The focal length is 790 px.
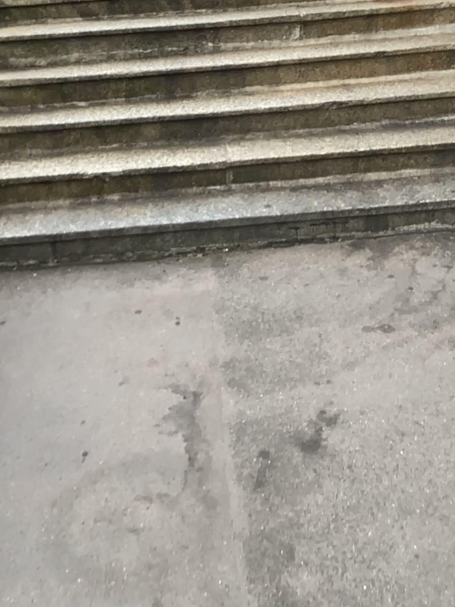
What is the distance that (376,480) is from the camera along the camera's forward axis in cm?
220

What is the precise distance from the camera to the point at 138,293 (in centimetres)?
332

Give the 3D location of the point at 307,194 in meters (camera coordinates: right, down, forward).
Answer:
(0.38, -0.52, 3.74)

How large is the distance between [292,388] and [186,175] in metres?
1.64

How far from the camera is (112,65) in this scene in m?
4.37

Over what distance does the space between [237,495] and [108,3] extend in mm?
3574

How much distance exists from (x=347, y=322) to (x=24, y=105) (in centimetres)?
224

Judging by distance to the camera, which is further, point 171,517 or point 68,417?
point 68,417

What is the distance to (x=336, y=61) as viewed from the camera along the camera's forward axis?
430cm

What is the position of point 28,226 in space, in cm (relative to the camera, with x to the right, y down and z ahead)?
(-95, -36, 371)

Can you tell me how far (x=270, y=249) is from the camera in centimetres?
362

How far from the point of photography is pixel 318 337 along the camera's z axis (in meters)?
2.90

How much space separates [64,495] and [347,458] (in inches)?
31.5

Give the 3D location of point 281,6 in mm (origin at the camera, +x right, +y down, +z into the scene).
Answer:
(324, -1771, 4566)

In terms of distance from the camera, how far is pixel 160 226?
3.77 metres

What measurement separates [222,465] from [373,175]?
1.98 metres

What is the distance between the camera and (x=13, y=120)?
159 inches

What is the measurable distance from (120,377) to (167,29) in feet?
8.55

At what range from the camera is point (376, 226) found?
3691mm
